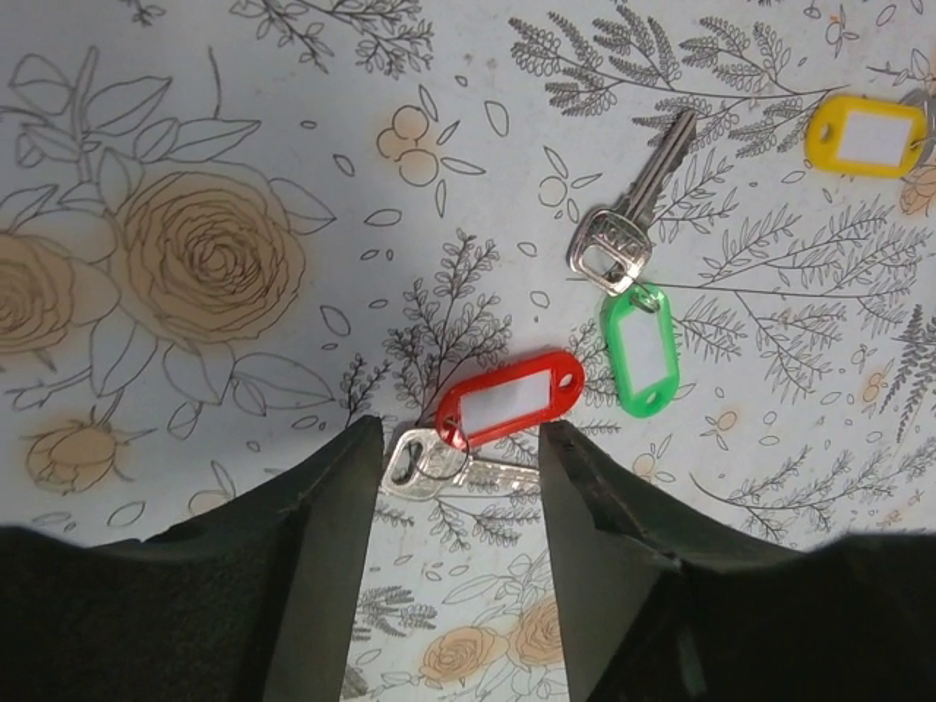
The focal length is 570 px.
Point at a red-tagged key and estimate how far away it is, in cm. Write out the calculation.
Pixel: (521, 395)
Edge pixels: (435, 427), (583, 372)
Apparent size = sqrt((583 - 435)^2 + (427 - 372)^2) = 158 px
True size: about 4.8 cm
Depth = focal length * true size / apparent size = 570 * 4.8 / 158 = 17.3 cm
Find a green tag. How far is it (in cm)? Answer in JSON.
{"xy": [635, 318], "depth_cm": 17.0}
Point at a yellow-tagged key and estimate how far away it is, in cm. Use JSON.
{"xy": [856, 135], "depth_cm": 17.5}
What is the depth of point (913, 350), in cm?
23.4
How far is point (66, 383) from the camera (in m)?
0.124
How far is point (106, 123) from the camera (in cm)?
10.9
